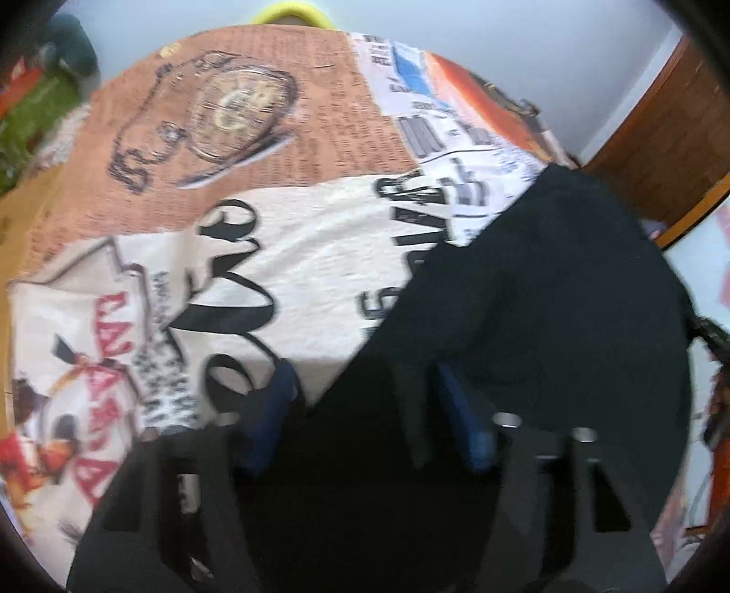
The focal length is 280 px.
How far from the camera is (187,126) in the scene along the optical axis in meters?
0.217

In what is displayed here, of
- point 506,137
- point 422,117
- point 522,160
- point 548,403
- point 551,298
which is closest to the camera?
point 548,403

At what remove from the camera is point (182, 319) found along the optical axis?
0.127 meters

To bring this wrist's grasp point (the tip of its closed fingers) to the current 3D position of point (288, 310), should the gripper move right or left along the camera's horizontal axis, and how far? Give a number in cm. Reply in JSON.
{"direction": "left", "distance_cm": 3.8}

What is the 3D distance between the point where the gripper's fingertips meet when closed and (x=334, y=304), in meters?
0.033

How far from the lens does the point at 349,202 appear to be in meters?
0.175

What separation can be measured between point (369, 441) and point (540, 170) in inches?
9.75

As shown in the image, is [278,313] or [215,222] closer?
[278,313]

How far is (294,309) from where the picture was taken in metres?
0.134

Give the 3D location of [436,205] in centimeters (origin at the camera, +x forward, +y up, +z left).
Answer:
(17.3, 5.8, -4.6)

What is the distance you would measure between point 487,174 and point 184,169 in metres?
0.274

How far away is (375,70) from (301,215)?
0.917 feet

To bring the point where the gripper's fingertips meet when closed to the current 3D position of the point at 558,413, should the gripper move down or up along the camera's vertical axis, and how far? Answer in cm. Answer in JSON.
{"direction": "down", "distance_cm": 2.2}

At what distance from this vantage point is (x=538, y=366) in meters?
0.113

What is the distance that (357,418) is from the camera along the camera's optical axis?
0.331 ft

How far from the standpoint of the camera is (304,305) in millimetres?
135

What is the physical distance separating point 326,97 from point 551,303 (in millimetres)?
270

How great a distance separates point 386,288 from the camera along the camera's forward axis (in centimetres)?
13.9

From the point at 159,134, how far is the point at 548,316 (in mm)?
378

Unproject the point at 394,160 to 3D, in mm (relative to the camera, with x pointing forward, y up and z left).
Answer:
(211, 109, -24)

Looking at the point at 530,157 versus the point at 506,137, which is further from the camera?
the point at 506,137

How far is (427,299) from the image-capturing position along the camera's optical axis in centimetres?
13.4

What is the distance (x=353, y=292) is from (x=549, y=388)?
0.354ft

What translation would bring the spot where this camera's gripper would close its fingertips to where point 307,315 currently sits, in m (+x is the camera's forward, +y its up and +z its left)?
(0.002, 0.024, 0.028)

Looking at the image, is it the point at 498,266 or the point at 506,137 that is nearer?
the point at 498,266

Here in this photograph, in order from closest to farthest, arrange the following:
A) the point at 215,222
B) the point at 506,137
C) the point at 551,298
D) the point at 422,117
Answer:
the point at 551,298 < the point at 215,222 < the point at 422,117 < the point at 506,137

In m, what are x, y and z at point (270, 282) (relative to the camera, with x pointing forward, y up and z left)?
(0.140, 0.006, 0.049)
